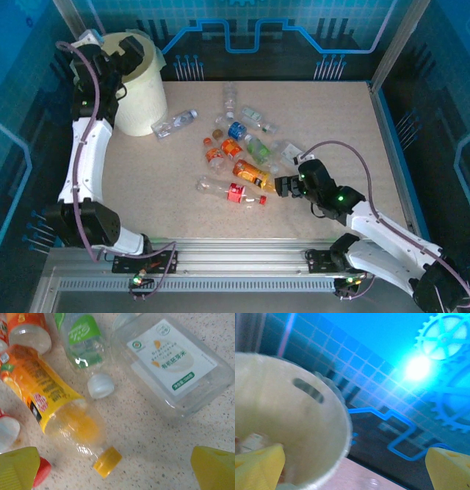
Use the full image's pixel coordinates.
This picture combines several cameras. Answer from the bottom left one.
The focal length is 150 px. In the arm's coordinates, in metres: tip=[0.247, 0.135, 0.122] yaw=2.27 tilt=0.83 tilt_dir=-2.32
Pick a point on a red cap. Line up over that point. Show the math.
Red cap: pixel (42, 472)
Spot straight below the gripper: (125, 455)
Offset right in the picture ≈ -0.091 m
Offset up in the picture ≈ -0.019 m
Picture right, in the arm's axes = (cos(yaw), sin(yaw)) = (cos(2.27), sin(2.27)) = (-0.644, 0.765)
Picture up, in the arm's axes = (-sin(yaw), cos(yaw)) = (-0.765, -0.644)
Move = offset right × picture right + offset up × picture up = -0.091 × (-0.644, 0.765) + (-0.019) × (-0.765, -0.644) = (0.073, -0.057) m
Goal = tip + move = (0.247, 0.135) + (0.073, -0.057) = (0.320, 0.078) m
Length of the move = √(0.073² + (-0.057)²) = 0.093 m
Lined up before the move (within 0.02 m)? 0.093 ≥ 0.02, so no
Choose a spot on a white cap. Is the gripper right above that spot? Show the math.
White cap: pixel (101, 385)
Spot straight below the gripper: (125, 455)
Offset right in the picture ≈ -0.025 m
Offset up in the picture ≈ 0.079 m
Picture right, in the arm's axes = (cos(yaw), sin(yaw)) = (cos(2.27), sin(2.27)) = (-0.644, 0.765)
Picture up, in the arm's axes = (-sin(yaw), cos(yaw)) = (-0.765, -0.644)
Move = offset right × picture right + offset up × picture up = -0.025 × (-0.644, 0.765) + 0.079 × (-0.765, -0.644) = (-0.044, -0.070) m
Goal = tip + move = (0.247, 0.135) + (-0.044, -0.070) = (0.203, 0.065) m
Length of the move = √((-0.044)² + (-0.070)²) = 0.083 m
Lined up (within 0.02 m)? 0.083 ≥ 0.02, so no
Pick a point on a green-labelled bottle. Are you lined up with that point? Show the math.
Green-labelled bottle: pixel (80, 335)
Spot straight below the gripper: (125, 455)
Offset right in the picture ≈ -0.050 m
Offset up in the picture ≈ 0.141 m
Picture right, in the arm's axes = (cos(yaw), sin(yaw)) = (cos(2.27), sin(2.27)) = (-0.644, 0.765)
Picture up, in the arm's axes = (-sin(yaw), cos(yaw)) = (-0.765, -0.644)
Move = offset right × picture right + offset up × picture up = -0.050 × (-0.644, 0.765) + 0.141 × (-0.765, -0.644) = (-0.076, -0.129) m
Goal = tip + move = (0.247, 0.135) + (-0.076, -0.129) = (0.171, 0.006) m
Length of the move = √((-0.076)² + (-0.129)²) = 0.150 m
Lined up (within 0.02 m)? 0.150 ≥ 0.02, so no
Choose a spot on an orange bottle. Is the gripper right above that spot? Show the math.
Orange bottle: pixel (56, 403)
Spot straight below the gripper: (125, 455)
Offset right in the picture ≈ -0.070 m
Offset up in the picture ≈ 0.052 m
Picture right, in the arm's axes = (cos(yaw), sin(yaw)) = (cos(2.27), sin(2.27)) = (-0.644, 0.765)
Picture up, in the arm's axes = (-sin(yaw), cos(yaw)) = (-0.765, -0.644)
Move = offset right × picture right + offset up × picture up = -0.070 × (-0.644, 0.765) + 0.052 × (-0.765, -0.644) = (0.005, -0.087) m
Goal = tip + move = (0.247, 0.135) + (0.005, -0.087) = (0.252, 0.048) m
Length of the move = √(0.005² + (-0.087)²) = 0.087 m
Lined up (within 0.02 m)? 0.087 ≥ 0.02, so no
